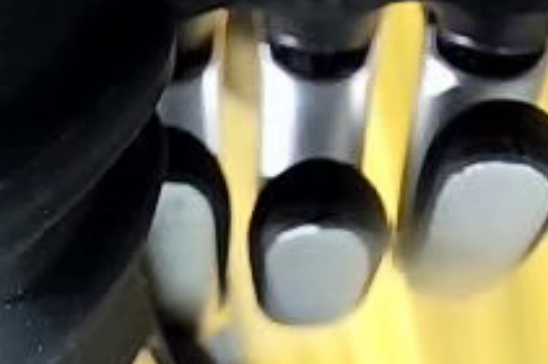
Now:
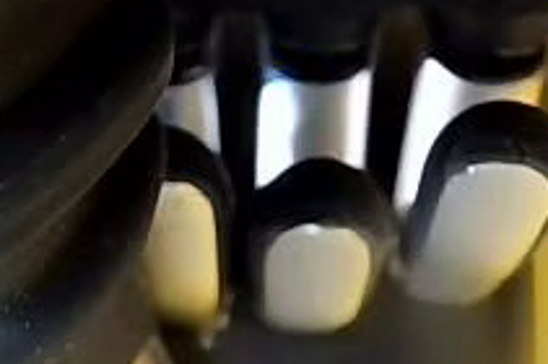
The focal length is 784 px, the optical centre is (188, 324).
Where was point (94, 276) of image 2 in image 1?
on the gripper
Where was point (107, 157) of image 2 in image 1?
on the gripper
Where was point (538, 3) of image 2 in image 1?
on the gripper
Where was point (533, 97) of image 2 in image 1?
on the gripper
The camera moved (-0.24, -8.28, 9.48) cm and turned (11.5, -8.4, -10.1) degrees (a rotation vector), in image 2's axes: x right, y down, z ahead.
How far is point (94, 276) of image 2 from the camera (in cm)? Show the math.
Same point in image 1: it moves with the camera, so can't triangulate
Depth ≈ 7.7 cm
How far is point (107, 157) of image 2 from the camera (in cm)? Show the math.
Same point in image 1: it moves with the camera, so can't triangulate
Depth ≈ 6.5 cm
